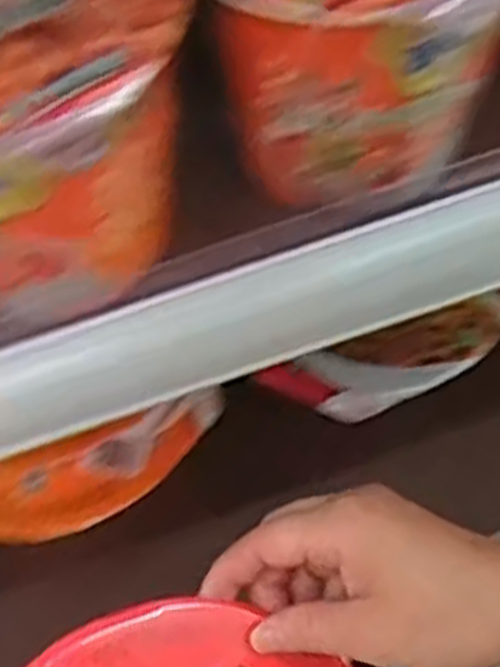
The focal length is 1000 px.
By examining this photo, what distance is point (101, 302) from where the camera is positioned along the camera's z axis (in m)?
0.331

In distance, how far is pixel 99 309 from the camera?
0.333 meters

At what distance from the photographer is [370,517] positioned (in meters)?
0.367

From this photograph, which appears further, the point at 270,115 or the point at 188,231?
the point at 188,231

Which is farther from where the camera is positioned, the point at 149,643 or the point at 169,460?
the point at 169,460

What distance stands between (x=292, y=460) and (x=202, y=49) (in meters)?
0.402

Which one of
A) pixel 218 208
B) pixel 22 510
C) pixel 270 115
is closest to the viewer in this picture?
pixel 270 115

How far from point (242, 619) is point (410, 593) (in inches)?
3.22

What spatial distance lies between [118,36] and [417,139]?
0.111 meters

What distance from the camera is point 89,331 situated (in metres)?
0.339

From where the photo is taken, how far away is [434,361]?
56.4 cm

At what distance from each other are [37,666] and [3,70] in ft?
0.719

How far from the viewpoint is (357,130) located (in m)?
0.320

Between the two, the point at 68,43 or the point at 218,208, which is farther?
the point at 218,208

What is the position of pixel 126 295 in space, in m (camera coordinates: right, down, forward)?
(-0.041, -0.013, 0.335)

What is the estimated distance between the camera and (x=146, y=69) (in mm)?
273

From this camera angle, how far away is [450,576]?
1.157 ft

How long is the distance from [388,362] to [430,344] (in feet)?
0.088

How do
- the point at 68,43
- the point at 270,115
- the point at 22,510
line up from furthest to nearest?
the point at 22,510
the point at 270,115
the point at 68,43

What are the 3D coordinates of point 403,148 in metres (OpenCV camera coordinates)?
(0.051, -0.061, 0.337)

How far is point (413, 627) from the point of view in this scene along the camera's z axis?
1.139ft

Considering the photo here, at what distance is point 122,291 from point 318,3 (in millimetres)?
112

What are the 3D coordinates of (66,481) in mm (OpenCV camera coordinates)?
(-97, 78, 520)
